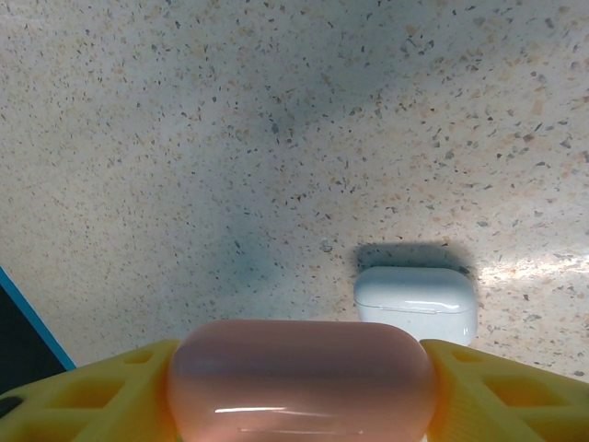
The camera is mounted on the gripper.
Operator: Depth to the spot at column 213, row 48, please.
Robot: approx. 0.182 metres
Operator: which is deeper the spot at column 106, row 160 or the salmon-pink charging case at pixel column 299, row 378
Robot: the spot at column 106, row 160
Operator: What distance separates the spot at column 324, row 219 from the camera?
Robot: approx. 0.199 metres
